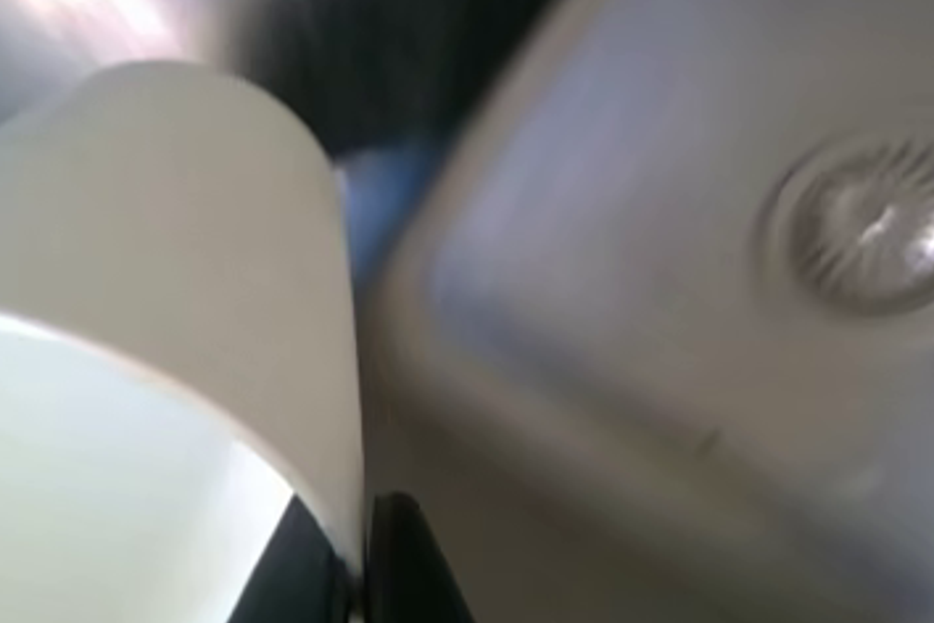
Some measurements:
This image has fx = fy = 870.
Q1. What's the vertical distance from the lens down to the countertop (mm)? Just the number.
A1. 190

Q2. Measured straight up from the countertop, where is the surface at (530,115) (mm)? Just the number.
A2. 0

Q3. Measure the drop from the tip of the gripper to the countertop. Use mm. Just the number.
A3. 117

